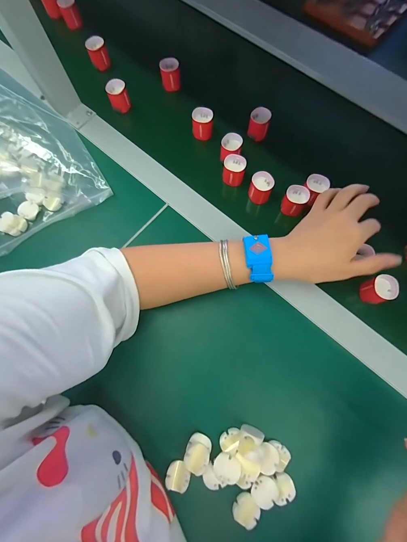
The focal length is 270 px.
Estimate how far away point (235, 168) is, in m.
0.37
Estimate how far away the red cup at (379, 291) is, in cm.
33.2
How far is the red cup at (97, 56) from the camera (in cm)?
45.5
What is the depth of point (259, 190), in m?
0.37
